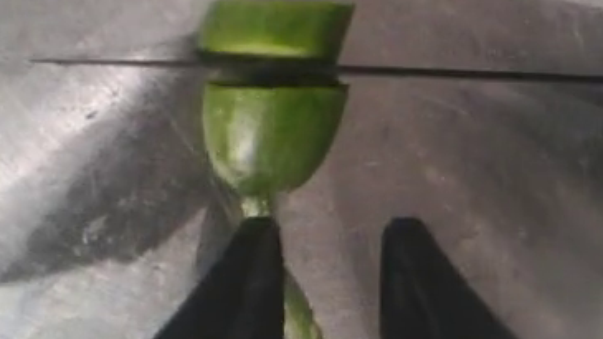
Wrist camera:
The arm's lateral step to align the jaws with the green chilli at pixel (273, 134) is 0.4 inches to the left.
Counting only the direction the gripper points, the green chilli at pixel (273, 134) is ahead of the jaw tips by 0.5 inches.
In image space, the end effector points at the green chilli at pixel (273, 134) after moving up.
